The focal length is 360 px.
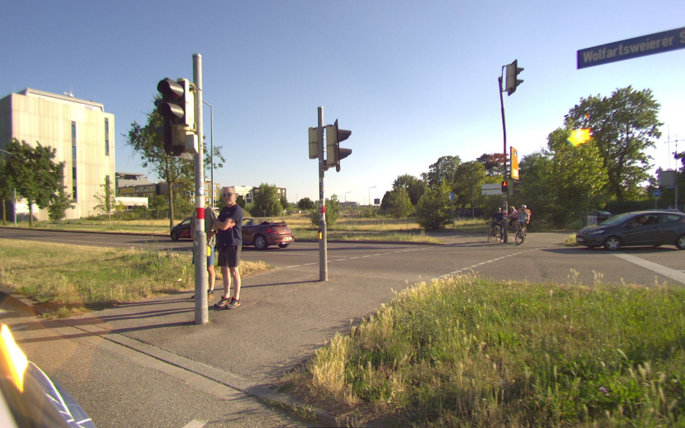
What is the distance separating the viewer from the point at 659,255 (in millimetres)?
10734

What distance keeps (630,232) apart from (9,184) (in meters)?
57.7

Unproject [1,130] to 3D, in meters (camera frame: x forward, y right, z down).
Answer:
(68.33, -64.34, -15.33)

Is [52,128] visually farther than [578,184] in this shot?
Yes

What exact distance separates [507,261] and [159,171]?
27.6 m

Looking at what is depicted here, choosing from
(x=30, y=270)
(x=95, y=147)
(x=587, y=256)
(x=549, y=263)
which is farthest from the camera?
(x=95, y=147)

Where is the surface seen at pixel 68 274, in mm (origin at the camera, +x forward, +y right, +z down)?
(7219, -5446, 1205)

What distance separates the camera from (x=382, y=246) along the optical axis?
49.0 ft

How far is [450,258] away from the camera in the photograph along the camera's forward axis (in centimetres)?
1050

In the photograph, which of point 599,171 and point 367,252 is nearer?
point 367,252

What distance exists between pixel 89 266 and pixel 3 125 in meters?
85.3

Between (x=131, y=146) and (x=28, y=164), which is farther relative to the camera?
(x=28, y=164)

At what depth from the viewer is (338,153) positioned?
6991 millimetres

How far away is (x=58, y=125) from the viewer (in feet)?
237

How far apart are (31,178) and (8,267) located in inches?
1840

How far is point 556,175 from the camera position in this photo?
83.5ft

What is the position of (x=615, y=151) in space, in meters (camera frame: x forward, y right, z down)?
(55.86, 43.72, -9.43)

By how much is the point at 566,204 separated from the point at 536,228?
4.00 metres

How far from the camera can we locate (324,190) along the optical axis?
288 inches

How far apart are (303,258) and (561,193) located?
2449cm

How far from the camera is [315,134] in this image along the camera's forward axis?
7342 millimetres

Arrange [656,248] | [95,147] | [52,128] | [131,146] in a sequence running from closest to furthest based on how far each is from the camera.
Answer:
[656,248], [131,146], [52,128], [95,147]

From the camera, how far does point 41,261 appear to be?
30.4 ft
